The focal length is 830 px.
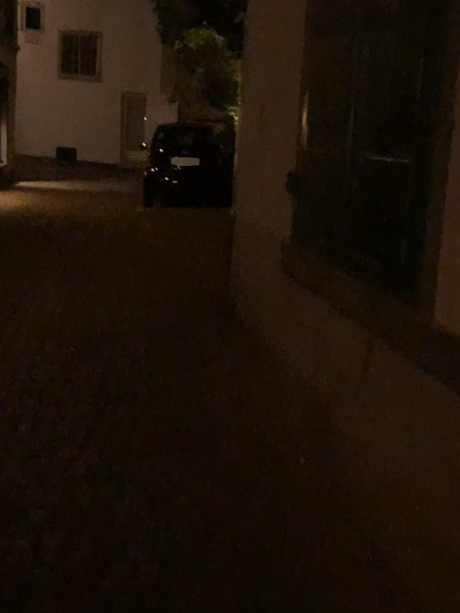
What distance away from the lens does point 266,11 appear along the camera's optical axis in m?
4.16

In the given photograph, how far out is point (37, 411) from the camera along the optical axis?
4.23 metres

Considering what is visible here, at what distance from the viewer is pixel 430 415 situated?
255cm

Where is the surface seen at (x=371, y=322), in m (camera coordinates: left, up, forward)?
(-0.51, -0.06, 2.99)

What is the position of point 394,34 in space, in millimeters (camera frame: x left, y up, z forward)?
(-553, 911, 2751)

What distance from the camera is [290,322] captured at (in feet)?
13.4

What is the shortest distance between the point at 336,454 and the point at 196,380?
5.05 ft

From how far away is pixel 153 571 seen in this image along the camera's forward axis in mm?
2761

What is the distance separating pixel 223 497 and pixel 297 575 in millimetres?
622

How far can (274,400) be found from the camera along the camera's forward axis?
446 cm

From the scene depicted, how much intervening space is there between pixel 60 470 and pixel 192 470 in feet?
1.84

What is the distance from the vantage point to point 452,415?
2.40 m

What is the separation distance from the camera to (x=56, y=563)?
110 inches

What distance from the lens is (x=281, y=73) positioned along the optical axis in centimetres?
413

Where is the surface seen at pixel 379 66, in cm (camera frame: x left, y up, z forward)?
(-52, 84, 288)
